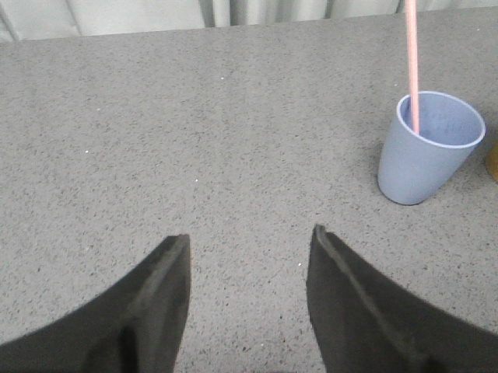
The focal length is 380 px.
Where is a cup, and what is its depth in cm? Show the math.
Location: (417, 163)
Endpoints: (382, 191), (458, 98)
Span in pixels = √((458 − 382)² + (191 − 98)²) = 120 px
Real span ≈ 11.7 cm
Distance from the camera = focal length × real span ÷ span in pixels = 380 × 11.7 ÷ 120 = 37.0 cm
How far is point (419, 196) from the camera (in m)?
0.395
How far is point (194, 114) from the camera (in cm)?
49.7
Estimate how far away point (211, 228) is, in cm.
38.8
